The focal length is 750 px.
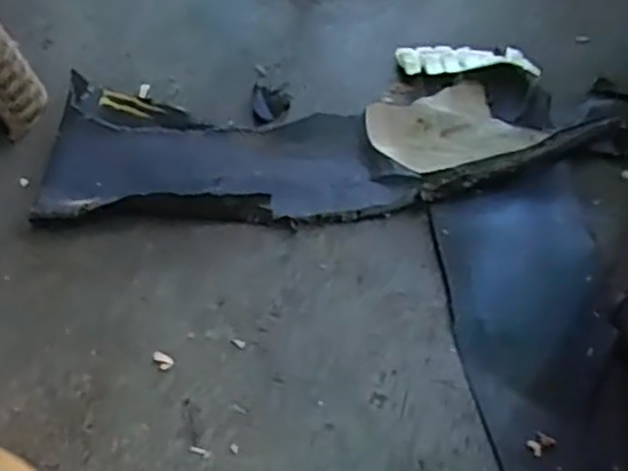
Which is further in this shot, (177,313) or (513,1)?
(513,1)

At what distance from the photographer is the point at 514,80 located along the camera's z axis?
0.700m

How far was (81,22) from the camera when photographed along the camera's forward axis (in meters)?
0.773

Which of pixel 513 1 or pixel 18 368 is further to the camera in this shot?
pixel 513 1

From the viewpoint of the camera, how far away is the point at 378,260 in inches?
24.71

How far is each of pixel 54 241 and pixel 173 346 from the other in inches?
5.87

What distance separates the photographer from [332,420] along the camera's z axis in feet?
1.846

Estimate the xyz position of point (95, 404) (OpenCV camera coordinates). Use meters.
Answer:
(-0.169, 0.130, 0.574)

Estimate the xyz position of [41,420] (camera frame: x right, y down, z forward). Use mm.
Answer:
(-208, 141, 565)

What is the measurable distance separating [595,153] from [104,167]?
0.432m

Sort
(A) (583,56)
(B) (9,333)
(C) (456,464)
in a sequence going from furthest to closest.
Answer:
(A) (583,56), (B) (9,333), (C) (456,464)

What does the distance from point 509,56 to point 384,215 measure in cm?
20.1

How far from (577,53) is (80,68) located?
0.482m

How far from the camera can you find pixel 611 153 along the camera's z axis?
666 mm

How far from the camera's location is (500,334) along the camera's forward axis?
0.583 m

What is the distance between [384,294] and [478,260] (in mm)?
80

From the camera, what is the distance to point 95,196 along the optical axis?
0.633 m

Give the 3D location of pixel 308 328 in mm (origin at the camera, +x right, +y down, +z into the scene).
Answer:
(-5, 74, 599)

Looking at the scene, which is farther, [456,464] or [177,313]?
[177,313]

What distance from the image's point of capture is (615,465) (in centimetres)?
53.5

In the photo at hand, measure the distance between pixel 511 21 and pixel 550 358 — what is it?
0.355m

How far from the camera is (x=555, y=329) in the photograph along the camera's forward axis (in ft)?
1.894

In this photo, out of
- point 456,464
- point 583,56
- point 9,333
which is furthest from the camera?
point 583,56
